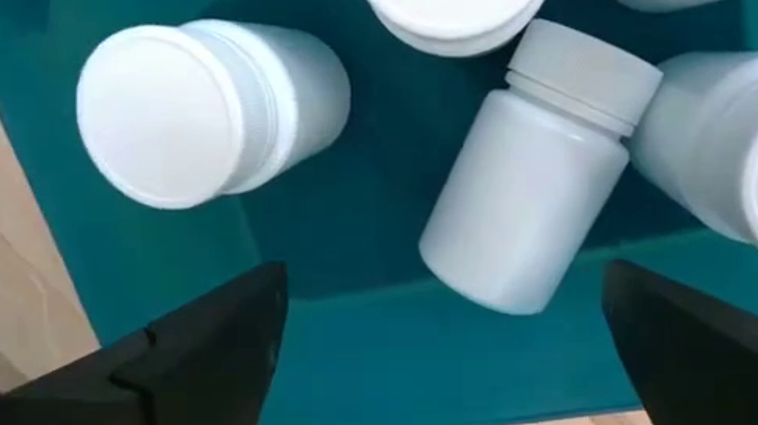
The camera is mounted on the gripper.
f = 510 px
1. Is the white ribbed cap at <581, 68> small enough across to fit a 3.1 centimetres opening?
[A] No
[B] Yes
[B]
